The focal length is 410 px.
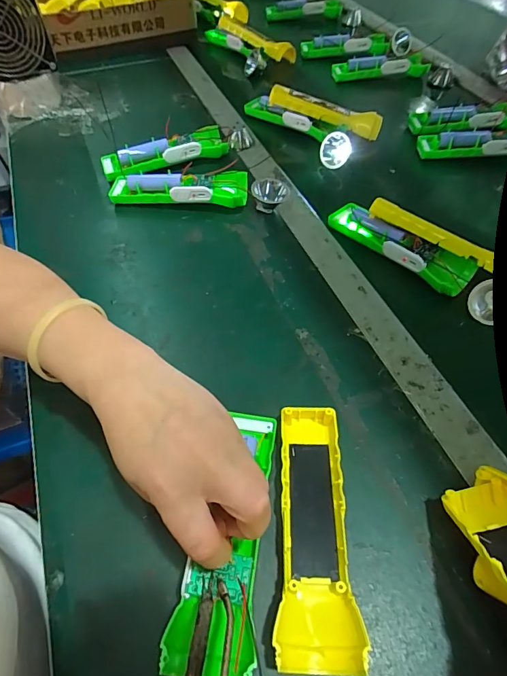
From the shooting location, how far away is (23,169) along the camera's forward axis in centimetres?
55.8

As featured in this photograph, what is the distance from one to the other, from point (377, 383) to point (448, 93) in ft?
2.110

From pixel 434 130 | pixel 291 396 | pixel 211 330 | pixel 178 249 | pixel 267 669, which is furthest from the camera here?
pixel 434 130

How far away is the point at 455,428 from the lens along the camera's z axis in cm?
32.9

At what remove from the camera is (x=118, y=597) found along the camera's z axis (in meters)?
0.262

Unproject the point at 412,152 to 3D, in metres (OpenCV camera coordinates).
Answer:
(0.231, -0.269, 0.593)

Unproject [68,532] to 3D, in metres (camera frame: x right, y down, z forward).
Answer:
(-0.130, 0.137, 0.283)

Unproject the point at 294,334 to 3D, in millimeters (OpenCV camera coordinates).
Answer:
(39, -3, 385)

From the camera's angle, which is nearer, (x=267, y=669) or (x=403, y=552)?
(x=267, y=669)

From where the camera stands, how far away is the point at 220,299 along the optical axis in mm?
410

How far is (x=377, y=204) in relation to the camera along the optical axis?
17.01 inches

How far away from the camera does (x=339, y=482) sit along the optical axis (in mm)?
285

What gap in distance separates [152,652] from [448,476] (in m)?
0.235

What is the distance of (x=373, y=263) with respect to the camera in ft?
1.634

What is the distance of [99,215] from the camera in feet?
1.618

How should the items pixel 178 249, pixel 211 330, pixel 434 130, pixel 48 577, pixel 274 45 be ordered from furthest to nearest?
pixel 274 45 > pixel 434 130 > pixel 178 249 > pixel 211 330 > pixel 48 577

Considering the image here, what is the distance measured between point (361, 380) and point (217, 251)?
21.2 cm

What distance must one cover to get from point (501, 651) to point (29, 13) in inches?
32.56

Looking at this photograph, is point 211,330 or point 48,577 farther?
point 211,330

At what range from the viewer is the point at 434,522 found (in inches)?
11.28

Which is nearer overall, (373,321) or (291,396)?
(291,396)

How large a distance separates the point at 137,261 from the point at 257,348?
17.4 cm

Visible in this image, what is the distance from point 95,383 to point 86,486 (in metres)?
0.111
